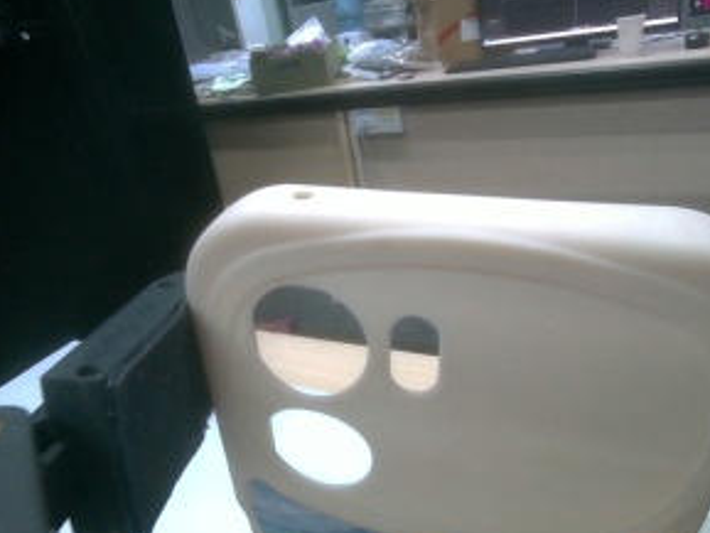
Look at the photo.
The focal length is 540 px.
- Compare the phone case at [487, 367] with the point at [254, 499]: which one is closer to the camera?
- The phone case at [487, 367].
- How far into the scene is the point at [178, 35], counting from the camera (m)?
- Around 1.33 meters.
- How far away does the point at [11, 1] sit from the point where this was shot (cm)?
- Around 129 centimeters.
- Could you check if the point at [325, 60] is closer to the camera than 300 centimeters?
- Yes.
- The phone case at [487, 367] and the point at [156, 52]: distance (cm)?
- Around 149 centimeters.
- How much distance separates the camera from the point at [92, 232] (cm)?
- Around 149 centimeters.
